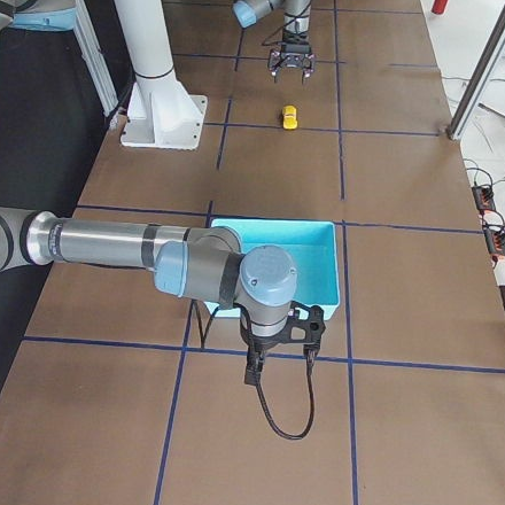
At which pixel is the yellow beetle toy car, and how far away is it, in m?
(289, 111), 1.471 m
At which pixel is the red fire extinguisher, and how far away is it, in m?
(440, 5), 2.087 m
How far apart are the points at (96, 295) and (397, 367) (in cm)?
77.4
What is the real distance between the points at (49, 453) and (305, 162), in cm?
103.1
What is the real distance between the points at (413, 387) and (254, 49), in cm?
140.0
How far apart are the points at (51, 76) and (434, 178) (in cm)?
120.0
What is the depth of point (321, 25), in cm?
185.5
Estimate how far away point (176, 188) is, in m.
1.313
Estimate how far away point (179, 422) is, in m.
0.931
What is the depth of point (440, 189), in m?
1.311
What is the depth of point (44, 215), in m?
0.737
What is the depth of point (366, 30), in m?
1.840
